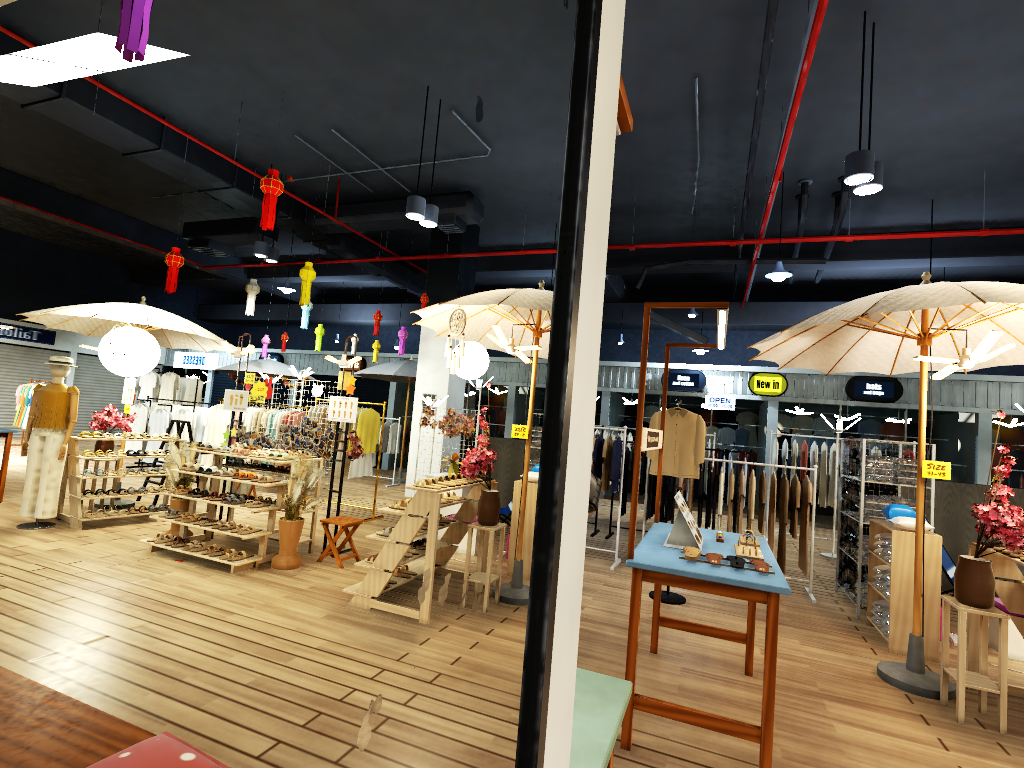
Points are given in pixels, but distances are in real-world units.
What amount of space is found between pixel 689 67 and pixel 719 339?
346.0 cm

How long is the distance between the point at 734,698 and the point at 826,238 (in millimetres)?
6154

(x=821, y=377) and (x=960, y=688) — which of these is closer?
(x=960, y=688)

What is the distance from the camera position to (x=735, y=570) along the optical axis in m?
2.40

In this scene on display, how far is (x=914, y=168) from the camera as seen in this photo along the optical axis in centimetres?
652.0

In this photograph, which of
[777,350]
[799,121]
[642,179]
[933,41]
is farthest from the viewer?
[642,179]

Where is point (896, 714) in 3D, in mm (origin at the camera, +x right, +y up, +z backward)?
(2133, -1834, -2904)

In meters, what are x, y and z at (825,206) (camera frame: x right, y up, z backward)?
(4.639, 2.627, -7.745)

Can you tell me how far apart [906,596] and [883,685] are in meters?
0.84

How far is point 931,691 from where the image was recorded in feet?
10.28

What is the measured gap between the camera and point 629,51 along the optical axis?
4936 mm

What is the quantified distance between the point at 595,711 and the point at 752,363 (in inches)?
500.66

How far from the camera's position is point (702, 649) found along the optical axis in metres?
3.57

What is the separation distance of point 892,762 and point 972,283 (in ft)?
8.34

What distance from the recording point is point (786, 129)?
4740 mm

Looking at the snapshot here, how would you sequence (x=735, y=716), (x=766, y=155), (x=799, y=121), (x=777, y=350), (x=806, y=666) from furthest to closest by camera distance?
(x=766, y=155) > (x=799, y=121) > (x=777, y=350) > (x=806, y=666) > (x=735, y=716)

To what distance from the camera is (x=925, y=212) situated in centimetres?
766.4

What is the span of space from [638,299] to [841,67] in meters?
8.74

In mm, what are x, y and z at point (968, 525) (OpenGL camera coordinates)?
(4728, -1466, -5421)

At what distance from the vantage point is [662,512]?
18.522 feet

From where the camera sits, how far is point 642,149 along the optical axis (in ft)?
21.72

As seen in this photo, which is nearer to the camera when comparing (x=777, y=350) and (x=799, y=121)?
(x=777, y=350)

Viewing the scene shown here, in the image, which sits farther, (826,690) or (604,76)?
(826,690)
